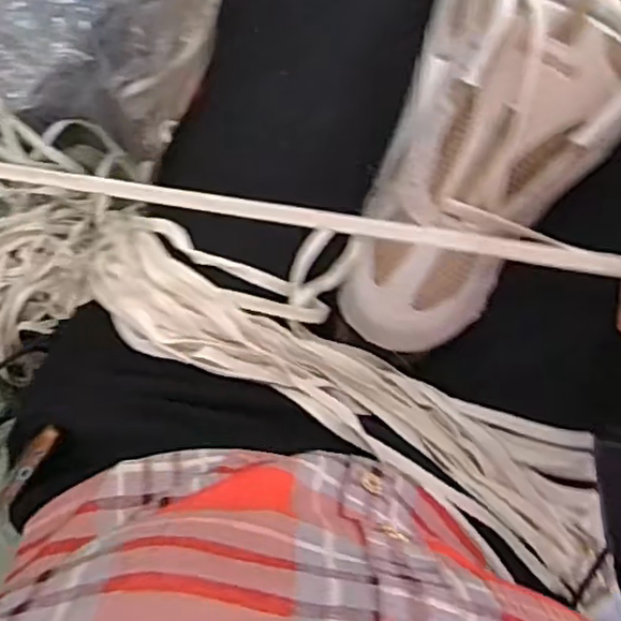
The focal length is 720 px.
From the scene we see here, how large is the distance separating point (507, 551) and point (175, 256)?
25.0cm

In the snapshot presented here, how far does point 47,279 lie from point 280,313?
0.305m

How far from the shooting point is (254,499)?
30.2cm

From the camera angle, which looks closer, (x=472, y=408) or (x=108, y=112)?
(x=472, y=408)

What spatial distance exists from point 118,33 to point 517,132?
411 mm

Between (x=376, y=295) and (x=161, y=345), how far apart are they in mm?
129

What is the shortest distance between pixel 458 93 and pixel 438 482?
0.673 ft

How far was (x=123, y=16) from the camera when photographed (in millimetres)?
637

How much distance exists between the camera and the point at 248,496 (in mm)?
303

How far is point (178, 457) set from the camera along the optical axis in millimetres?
361

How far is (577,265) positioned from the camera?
1.054 ft

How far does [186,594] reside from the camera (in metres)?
0.197

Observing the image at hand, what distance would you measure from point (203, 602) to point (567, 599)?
12.14 inches

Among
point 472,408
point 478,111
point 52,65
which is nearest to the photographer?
point 478,111

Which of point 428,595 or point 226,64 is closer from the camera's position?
point 428,595

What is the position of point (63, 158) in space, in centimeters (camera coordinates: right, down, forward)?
(-22.0, -13.6, 62.6)

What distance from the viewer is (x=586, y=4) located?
37.3 centimetres

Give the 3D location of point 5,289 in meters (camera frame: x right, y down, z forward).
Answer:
(-0.274, -0.019, 0.623)

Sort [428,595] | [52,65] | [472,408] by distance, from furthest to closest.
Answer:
[52,65] > [472,408] > [428,595]

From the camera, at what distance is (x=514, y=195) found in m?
0.397

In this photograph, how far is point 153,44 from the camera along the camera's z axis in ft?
2.191

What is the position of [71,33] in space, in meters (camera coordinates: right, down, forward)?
(-0.208, -0.240, 0.613)
